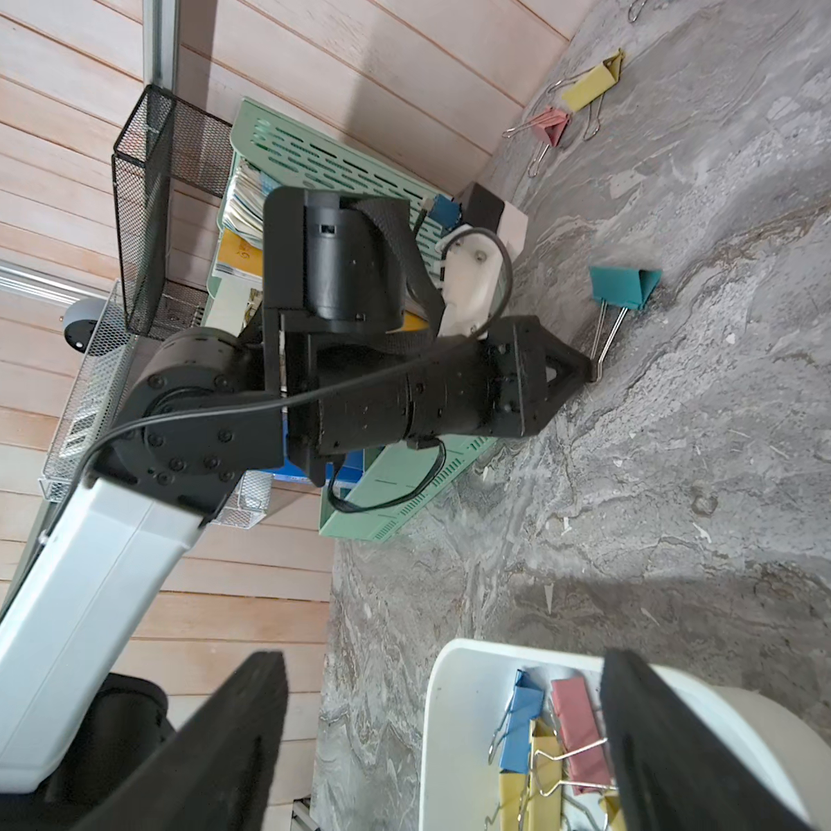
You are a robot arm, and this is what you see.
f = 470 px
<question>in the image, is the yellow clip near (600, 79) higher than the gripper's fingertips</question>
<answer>yes</answer>
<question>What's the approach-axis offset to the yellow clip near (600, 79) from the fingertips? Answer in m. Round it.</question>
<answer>0.40 m</answer>
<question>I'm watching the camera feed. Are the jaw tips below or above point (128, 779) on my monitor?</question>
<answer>above</answer>
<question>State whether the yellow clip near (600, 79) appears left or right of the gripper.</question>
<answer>right</answer>
